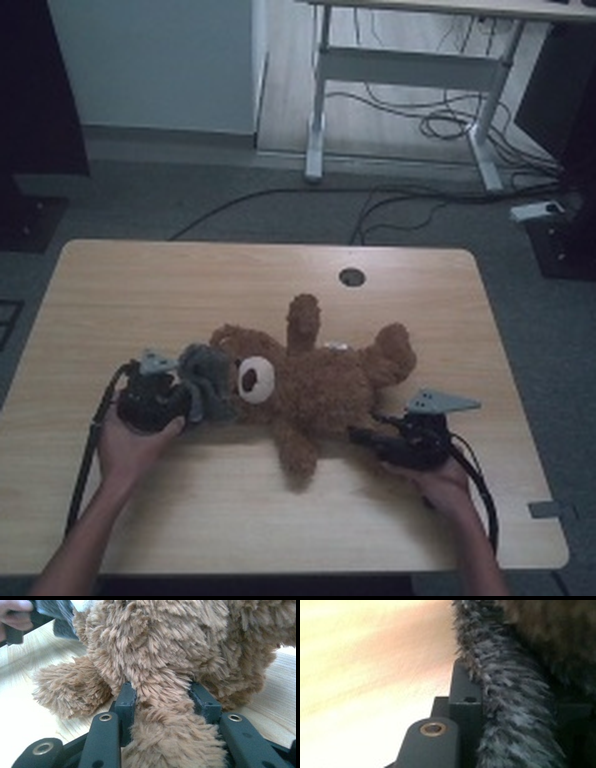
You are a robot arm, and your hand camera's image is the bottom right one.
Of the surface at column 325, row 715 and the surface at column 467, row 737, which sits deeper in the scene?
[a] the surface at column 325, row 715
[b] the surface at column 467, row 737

[a]

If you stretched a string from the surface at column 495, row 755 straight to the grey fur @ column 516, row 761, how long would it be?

0.5 cm

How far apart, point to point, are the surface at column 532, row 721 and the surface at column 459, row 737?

1.8 cm

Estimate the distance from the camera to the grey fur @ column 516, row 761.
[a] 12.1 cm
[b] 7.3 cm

[b]

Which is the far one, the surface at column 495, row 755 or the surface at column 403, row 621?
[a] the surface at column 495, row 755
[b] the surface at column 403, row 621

[b]

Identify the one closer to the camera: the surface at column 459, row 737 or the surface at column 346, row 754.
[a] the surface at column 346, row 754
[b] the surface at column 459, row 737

[b]

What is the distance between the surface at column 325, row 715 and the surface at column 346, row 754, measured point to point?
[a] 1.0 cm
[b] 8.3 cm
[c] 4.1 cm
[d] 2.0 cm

[d]

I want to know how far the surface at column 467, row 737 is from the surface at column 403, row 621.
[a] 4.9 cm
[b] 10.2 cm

[b]

